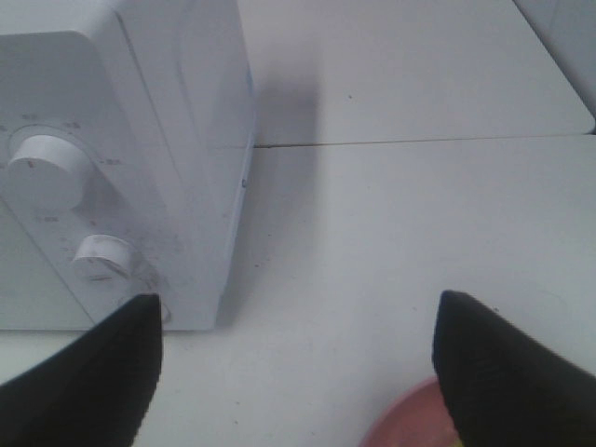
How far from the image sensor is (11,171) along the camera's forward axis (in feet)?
0.756

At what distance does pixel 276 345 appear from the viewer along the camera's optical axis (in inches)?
14.33

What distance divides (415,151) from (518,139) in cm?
11.7

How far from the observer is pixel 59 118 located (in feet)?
0.745

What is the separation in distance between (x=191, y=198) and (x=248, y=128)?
216 mm

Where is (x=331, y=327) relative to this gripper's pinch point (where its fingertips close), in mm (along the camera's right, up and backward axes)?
(26, -66, -251)

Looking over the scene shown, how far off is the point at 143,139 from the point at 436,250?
0.925 ft

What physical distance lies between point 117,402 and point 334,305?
304mm

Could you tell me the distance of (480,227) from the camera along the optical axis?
0.438 metres

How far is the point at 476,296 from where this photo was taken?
0.383 m

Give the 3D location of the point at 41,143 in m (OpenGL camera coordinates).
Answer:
(-0.126, 0.030, -0.230)

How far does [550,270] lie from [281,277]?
0.751 ft

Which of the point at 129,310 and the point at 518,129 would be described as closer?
the point at 129,310

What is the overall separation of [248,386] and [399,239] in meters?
0.189

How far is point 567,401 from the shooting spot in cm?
7.1

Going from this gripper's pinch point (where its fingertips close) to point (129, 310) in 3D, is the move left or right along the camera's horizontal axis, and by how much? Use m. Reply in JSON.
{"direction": "left", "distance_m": 0.037}

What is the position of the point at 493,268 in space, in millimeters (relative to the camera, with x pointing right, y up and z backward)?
(168, -55, -402)

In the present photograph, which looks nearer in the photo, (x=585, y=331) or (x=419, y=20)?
(x=585, y=331)

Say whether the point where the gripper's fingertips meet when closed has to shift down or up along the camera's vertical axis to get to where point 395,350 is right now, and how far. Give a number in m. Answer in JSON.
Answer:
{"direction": "down", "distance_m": 0.079}

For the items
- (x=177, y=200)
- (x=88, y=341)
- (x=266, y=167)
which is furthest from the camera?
(x=266, y=167)

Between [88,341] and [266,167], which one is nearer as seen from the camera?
[88,341]

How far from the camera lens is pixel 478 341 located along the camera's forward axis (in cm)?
9.6

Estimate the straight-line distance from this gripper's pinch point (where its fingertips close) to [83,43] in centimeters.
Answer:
15.9

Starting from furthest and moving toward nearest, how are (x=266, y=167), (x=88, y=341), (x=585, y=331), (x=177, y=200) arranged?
1. (x=266, y=167)
2. (x=585, y=331)
3. (x=177, y=200)
4. (x=88, y=341)

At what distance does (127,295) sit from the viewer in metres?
0.327

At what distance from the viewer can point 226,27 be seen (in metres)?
0.433

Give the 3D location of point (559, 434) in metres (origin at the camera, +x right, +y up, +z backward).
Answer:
(0.039, -0.034, -0.070)
